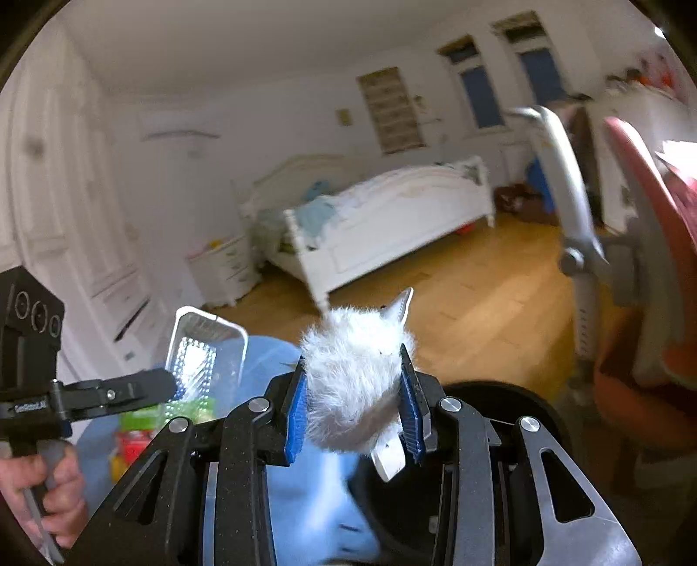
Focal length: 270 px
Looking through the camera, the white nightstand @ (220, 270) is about 2.48 m away.
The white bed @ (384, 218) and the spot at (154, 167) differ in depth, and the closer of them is the white bed @ (384, 218).
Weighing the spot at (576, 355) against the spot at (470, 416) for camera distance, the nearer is the spot at (470, 416).
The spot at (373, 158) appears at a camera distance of 3.88 m.
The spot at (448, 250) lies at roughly 2.14 m from the camera.
